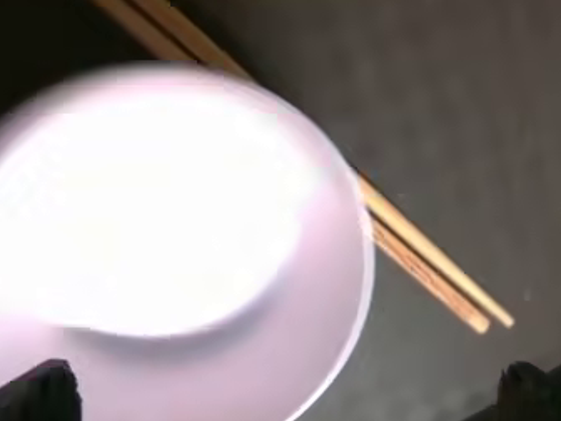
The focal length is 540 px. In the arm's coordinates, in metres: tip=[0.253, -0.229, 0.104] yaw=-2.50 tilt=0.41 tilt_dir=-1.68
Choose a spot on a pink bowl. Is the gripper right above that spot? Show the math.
Pink bowl: at (152, 268)
Going straight down, the gripper lands at: (201, 258)
Gap right in the image ≈ -0.016 m
Gap up in the image ≈ -0.003 m
Image right, in the arm's axes = (cos(yaw), sin(yaw)) = (cos(-2.50), sin(-2.50)) = (-0.801, -0.598)
Image up, in the arm's axes = (-sin(yaw), cos(yaw)) = (0.598, -0.801)
Move = gap right × image right + gap up × image up = -0.016 × (-0.801, -0.598) + (-0.003) × (0.598, -0.801) = (0.011, 0.012) m
Goal = tip + move = (0.253, -0.229) + (0.011, 0.012) = (0.264, -0.217) m
Length of the move = √(0.011² + 0.012²) = 0.016 m
Lined up (within 0.02 m)? 0.016 < 0.02, so yes
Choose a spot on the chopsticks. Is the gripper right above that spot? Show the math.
Chopsticks: at (419, 254)
Going straight down, the gripper lands at: (201, 258)
Gap right in the image ≈ 0.093 m
Gap up in the image ≈ -0.009 m
Image right, in the arm's axes = (cos(yaw), sin(yaw)) = (cos(-2.50), sin(-2.50)) = (-0.801, -0.598)
Image up, in the arm's axes = (-sin(yaw), cos(yaw)) = (0.598, -0.801)
Move = gap right × image right + gap up × image up = 0.093 × (-0.801, -0.598) + (-0.009) × (0.598, -0.801) = (-0.080, -0.048) m
Goal = tip + move = (0.253, -0.229) + (-0.080, -0.048) = (0.173, -0.277) m
Length of the move = √((-0.080)² + (-0.048)²) = 0.093 m
Lined up (within 0.02 m)? 0.093 ≥ 0.02, so no
